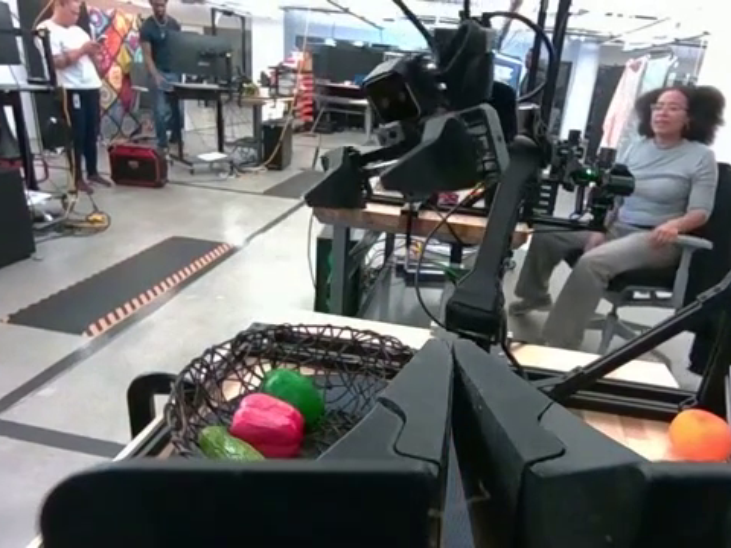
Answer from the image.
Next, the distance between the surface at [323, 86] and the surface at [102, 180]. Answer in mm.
2443 millimeters

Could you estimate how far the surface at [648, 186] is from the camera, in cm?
193.6 centimeters

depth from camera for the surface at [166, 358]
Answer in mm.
2376 millimeters

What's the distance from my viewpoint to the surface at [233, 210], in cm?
460.7 centimeters

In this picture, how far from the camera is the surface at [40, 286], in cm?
297.6 centimeters

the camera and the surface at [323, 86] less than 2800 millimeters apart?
No

